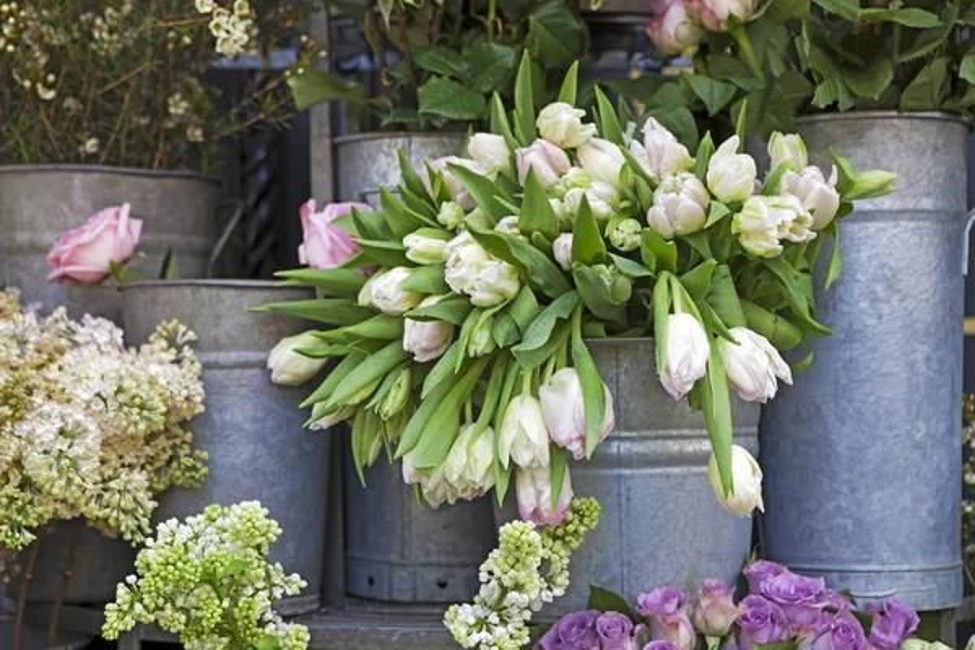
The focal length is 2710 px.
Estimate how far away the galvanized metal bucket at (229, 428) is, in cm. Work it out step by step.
Opposite edges: (233, 281), (283, 613)
Real size ≈ 31.3 cm
Size in the image = √((283 - 233)² + (613 - 281)²) = 336 px
Depth = focal length · real size / size in the image = 2710 · 31.3 / 336 = 252.4 cm
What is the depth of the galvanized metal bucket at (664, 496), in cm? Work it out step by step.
Opposite edges: (631, 339), (631, 601)
Real size ≈ 23.3 cm
Size in the image = 601 - 339 = 262 px
Depth = focal length · real size / size in the image = 2710 · 23.3 / 262 = 241.0 cm
